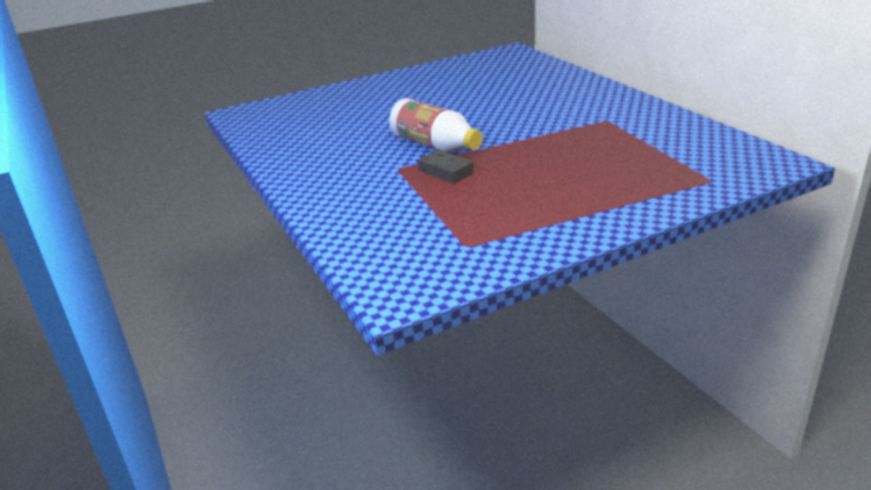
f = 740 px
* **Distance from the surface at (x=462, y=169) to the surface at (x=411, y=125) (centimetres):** 14
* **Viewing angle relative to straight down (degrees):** 59
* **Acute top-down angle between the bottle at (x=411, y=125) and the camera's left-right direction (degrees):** 44
